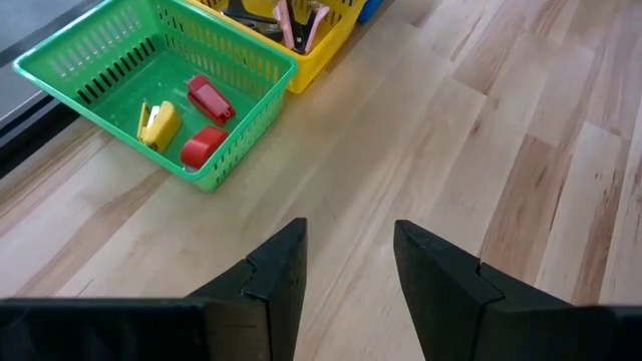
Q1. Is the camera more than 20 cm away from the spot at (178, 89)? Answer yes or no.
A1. yes

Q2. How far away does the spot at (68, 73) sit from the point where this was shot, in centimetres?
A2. 23.3 cm

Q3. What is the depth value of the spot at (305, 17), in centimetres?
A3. 32.3 cm

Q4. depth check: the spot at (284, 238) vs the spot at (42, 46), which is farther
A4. the spot at (42, 46)

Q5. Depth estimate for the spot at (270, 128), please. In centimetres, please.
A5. 27.0 cm

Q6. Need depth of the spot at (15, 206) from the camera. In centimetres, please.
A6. 22.4 cm

